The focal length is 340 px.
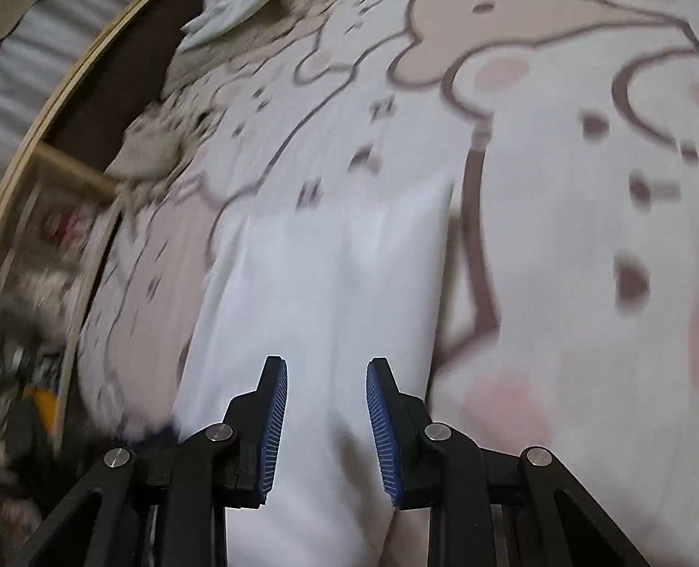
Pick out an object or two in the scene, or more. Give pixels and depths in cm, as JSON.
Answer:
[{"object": "white shirt", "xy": [324, 287], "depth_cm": 21.4}, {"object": "wooden shelf", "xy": [41, 208], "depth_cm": 53.3}]

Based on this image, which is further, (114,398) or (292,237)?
(114,398)

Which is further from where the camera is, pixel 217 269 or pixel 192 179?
pixel 192 179

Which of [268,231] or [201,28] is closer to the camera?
[268,231]

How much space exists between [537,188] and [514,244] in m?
0.04

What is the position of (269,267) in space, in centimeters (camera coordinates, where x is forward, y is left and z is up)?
(25.1, 5.9, 1.2)

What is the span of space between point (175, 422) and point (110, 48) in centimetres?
90.8

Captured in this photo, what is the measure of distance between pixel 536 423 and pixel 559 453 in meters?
0.02

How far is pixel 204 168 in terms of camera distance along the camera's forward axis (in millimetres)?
455

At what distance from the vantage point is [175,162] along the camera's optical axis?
1.693 ft

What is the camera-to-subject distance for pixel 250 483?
0.211 ft

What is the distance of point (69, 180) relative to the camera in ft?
1.82

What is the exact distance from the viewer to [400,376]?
0.16 meters

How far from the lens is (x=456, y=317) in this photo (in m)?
0.17

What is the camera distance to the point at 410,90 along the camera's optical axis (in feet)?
0.84

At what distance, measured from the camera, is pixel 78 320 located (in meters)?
0.57

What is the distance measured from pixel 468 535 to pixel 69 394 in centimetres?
80.6

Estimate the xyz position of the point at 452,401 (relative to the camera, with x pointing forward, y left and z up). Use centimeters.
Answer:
(15.0, -4.8, -5.5)
